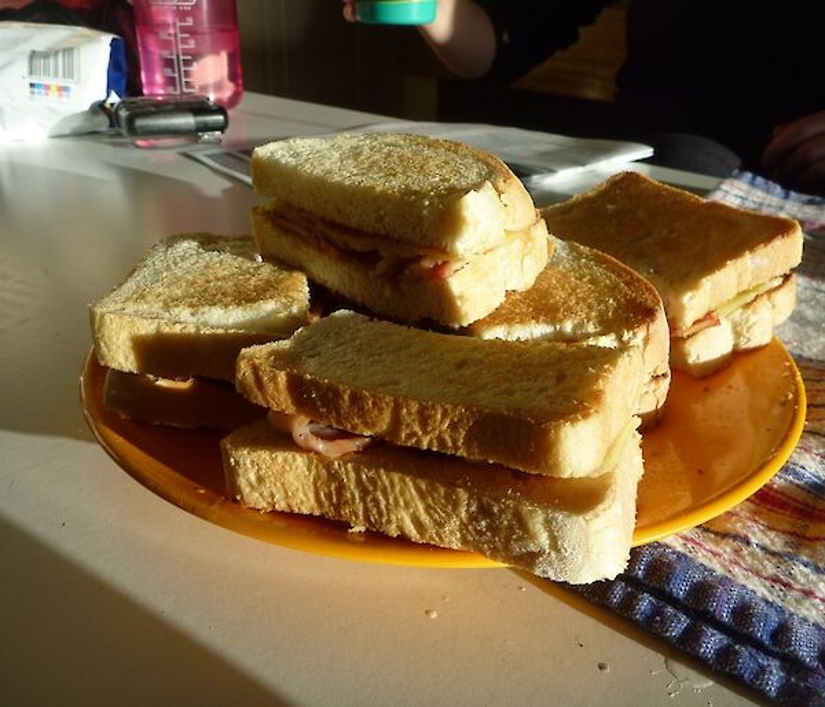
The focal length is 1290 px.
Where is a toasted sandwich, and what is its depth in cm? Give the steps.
Pixel: (448, 439)
Edge pixels: (238, 389), (638, 472)
Size in the image = √((638 − 238)² + (472 − 389)²) = 409 px
Physical size ≈ 12.5 cm
Distance = focal length × physical size ÷ size in the image = 1290 × 12.5 ÷ 409 = 39.4 cm
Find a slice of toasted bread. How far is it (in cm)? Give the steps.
Pixel: (448, 499)
Edge pixels: (226, 466), (630, 528)
Size in the image = √((630 − 226)² + (528 − 466)²) = 409 px
Physical size ≈ 12.3 cm
Distance = focal length × physical size ÷ size in the image = 1290 × 12.3 ÷ 409 = 38.8 cm
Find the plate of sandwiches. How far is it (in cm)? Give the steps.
Pixel: (450, 359)
Edge pixels: (87, 359), (796, 370)
Size in the image = √((796 − 87)² + (370 − 359)²) = 709 px
Physical size ≈ 24.9 cm
Distance = focal length × physical size ÷ size in the image = 1290 × 24.9 ÷ 709 = 45.3 cm
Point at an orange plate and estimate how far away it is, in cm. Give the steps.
Pixel: (670, 498)
Edge pixels: (120, 465), (796, 438)
Size in the image = √((796 − 120)² + (465 − 438)²) = 677 px
Physical size ≈ 22.5 cm
Distance = focal length × physical size ÷ size in the image = 1290 × 22.5 ÷ 677 = 42.9 cm
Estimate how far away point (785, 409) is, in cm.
45.1
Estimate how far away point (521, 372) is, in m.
0.41
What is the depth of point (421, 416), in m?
0.39
